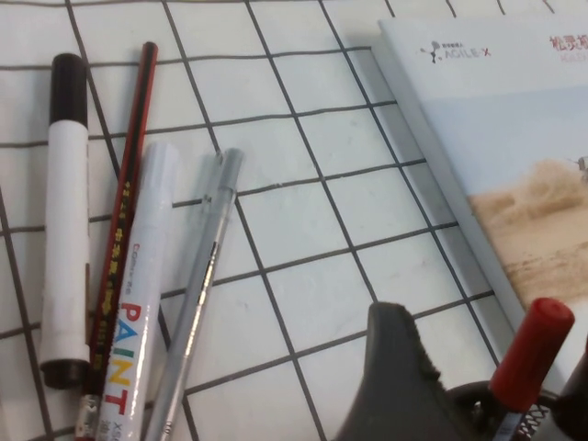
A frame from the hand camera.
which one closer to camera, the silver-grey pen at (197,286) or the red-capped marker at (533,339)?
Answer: The red-capped marker.
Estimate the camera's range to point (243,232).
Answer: Approx. 24.9 centimeters.
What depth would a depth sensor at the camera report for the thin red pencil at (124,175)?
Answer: Approx. 23.8 centimeters.
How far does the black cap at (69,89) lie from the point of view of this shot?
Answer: Approx. 23.9 centimeters.
